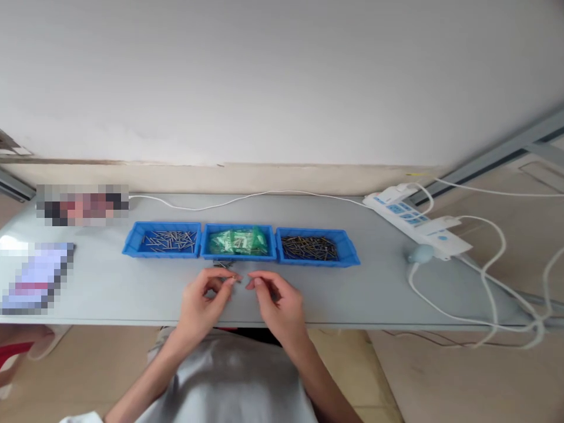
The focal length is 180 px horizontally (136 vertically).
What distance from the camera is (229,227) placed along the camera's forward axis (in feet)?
1.288

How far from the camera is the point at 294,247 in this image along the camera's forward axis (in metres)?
0.429

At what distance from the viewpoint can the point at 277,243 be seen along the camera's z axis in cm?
38.3

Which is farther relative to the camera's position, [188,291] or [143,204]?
[143,204]

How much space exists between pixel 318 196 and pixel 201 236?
376mm

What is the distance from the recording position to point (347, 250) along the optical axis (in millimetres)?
435

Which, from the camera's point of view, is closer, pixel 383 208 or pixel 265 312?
pixel 265 312

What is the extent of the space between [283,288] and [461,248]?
1.450ft

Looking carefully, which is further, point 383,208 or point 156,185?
point 383,208

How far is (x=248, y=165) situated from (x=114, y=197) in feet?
1.117

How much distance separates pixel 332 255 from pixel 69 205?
0.587 meters

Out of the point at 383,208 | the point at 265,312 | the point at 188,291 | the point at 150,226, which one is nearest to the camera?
the point at 188,291

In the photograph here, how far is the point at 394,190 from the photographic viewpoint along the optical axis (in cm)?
57.0

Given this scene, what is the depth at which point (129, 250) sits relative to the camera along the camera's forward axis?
0.964 feet

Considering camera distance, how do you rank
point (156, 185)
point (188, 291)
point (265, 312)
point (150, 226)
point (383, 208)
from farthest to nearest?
point (383, 208) > point (156, 185) > point (150, 226) > point (265, 312) > point (188, 291)

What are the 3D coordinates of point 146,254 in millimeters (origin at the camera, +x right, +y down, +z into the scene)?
(-273, 119, 314)

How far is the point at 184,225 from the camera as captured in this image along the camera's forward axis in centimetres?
37.6

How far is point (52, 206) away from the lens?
25.6cm

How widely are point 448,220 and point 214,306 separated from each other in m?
0.521

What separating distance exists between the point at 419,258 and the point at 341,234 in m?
0.154

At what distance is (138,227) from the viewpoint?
1.084ft

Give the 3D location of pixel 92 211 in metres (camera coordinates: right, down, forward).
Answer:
(-0.420, 0.001, 0.311)

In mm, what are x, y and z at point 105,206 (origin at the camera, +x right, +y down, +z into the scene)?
(-406, -15, 332)
